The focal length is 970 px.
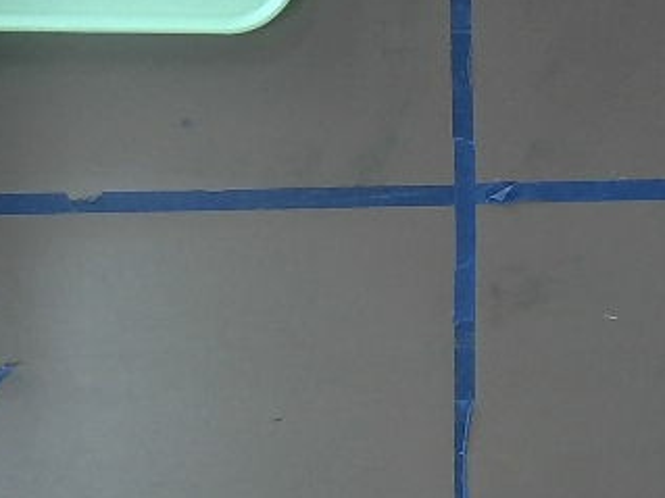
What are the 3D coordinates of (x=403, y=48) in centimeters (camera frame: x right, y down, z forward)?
(3.4, -9.4, 46.0)

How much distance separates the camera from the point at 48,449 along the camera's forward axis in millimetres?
480

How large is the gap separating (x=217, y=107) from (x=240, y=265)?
2.99 inches

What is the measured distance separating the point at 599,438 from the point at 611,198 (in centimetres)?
11.9

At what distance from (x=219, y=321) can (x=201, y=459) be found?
7.0 cm

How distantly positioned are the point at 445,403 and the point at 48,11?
26.4cm

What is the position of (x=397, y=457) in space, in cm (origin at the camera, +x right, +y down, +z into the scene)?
(3.2, 10.4, 47.6)

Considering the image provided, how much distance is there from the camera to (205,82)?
1.521 feet

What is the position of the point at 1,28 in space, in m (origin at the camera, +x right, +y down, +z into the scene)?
(-0.151, -0.101, 0.458)

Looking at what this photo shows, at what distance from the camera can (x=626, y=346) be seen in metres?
0.469

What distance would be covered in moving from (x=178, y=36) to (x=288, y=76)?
5.4 centimetres

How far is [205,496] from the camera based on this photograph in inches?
18.92

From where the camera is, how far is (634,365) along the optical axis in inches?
18.48

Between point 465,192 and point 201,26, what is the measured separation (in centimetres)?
14.6

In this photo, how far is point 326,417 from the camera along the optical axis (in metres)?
0.475

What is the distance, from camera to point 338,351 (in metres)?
0.473

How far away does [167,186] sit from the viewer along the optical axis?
1.536 ft

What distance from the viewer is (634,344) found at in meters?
0.468
